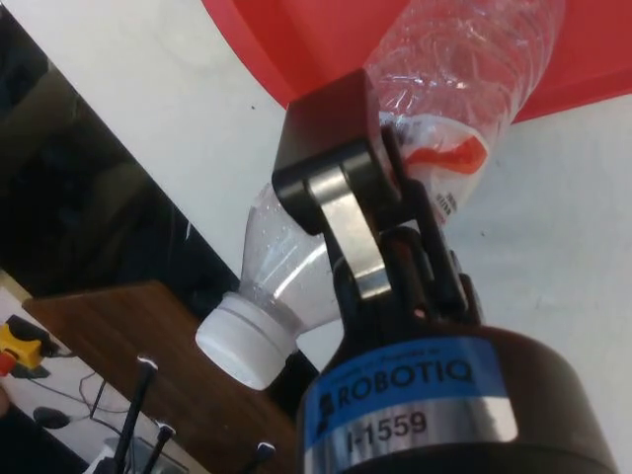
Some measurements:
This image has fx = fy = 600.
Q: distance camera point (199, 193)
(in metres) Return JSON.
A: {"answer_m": 0.575}
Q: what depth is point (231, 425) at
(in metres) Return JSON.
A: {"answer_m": 1.086}
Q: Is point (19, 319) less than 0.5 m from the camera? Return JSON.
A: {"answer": false}
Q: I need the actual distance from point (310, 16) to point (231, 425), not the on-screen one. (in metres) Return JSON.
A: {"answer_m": 0.850}
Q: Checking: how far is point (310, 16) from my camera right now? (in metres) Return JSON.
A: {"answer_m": 0.395}
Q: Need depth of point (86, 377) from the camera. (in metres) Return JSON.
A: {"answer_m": 1.279}
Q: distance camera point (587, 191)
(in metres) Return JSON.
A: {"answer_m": 0.409}
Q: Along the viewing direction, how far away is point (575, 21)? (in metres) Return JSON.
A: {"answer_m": 0.331}
